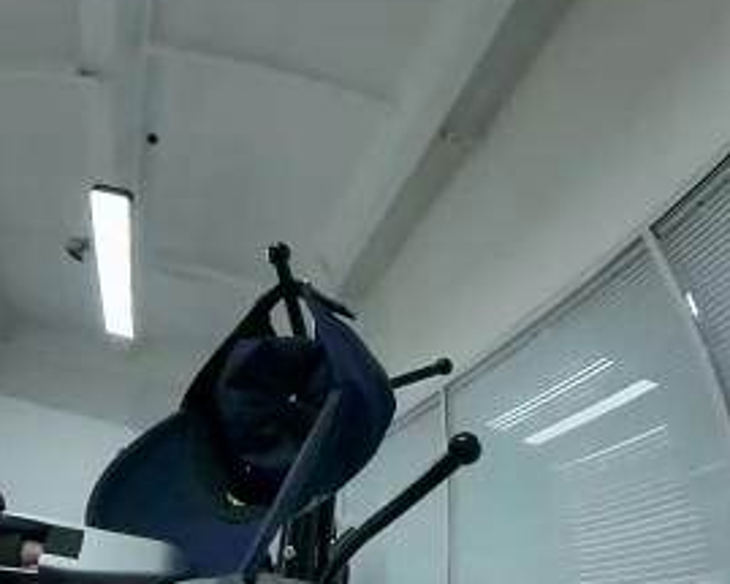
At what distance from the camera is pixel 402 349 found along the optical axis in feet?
7.591

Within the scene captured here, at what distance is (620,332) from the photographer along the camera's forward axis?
1.141 m

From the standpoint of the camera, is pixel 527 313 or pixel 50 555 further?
pixel 527 313

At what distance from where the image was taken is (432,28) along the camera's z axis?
1675 mm

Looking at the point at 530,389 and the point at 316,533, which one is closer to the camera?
the point at 316,533

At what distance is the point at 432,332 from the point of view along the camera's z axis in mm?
2106

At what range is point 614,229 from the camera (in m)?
1.289

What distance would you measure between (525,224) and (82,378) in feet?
10.804

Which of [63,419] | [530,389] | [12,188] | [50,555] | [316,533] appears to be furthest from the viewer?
[63,419]

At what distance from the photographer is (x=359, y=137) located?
2051 mm

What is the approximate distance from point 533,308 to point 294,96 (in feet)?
4.470

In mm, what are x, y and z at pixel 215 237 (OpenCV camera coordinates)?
(-914, -366, 2488)

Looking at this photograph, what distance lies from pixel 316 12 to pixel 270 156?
74.6cm

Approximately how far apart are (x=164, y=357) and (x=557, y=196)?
10.222 feet

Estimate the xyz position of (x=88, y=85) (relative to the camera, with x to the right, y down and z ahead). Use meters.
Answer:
(-1.127, -0.969, 1.499)

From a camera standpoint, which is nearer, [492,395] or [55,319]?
[492,395]

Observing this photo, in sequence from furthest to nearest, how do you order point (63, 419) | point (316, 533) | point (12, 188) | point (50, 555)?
1. point (63, 419)
2. point (12, 188)
3. point (316, 533)
4. point (50, 555)

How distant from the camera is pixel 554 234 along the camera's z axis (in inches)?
60.56

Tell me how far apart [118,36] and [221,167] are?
850 millimetres

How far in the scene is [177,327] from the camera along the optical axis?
3.081 metres

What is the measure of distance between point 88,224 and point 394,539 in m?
2.544

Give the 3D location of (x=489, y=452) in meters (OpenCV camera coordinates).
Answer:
(0.474, 0.561, 1.440)

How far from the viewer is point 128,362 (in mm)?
3084
